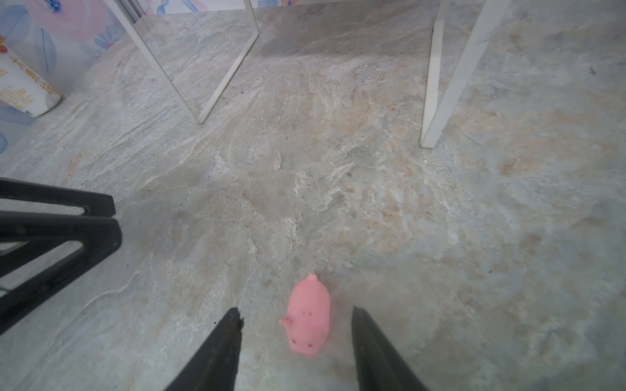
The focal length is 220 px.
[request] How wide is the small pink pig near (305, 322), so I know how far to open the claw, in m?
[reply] 0.031 meters.
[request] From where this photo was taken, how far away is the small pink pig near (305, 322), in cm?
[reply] 14.9 centimeters.
